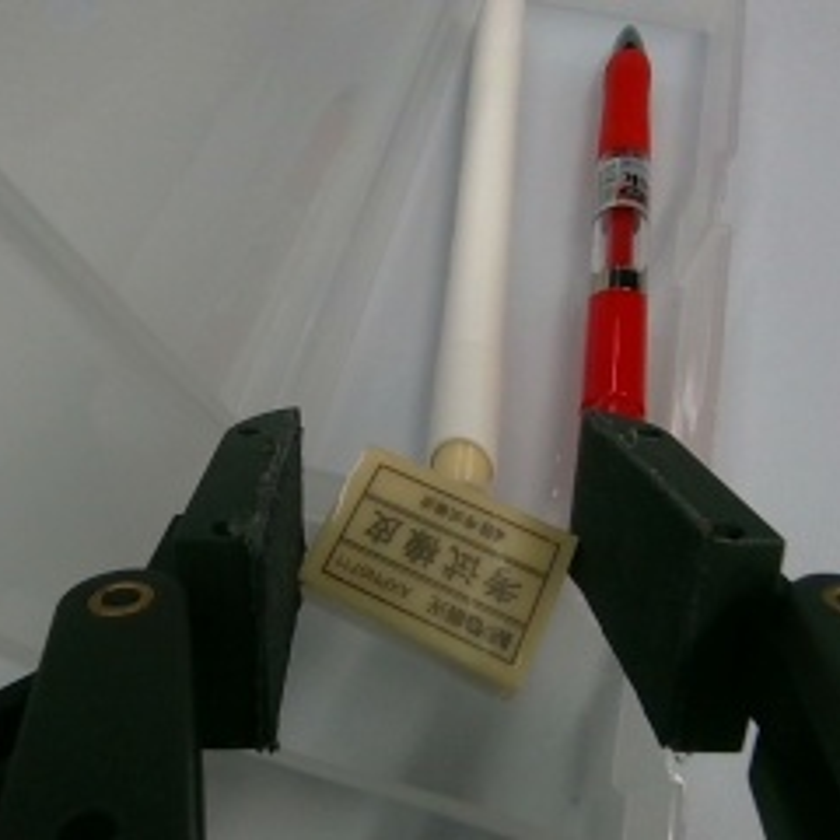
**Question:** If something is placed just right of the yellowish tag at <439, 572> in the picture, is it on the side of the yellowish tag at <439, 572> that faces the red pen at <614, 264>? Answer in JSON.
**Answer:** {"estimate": "yes"}

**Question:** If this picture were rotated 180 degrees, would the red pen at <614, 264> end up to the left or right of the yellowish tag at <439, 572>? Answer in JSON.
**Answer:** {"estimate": "left"}

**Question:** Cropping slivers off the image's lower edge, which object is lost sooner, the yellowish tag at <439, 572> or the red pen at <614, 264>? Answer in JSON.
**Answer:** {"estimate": "the yellowish tag"}

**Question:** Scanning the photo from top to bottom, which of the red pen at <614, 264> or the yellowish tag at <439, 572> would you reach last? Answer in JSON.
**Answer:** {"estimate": "the yellowish tag"}

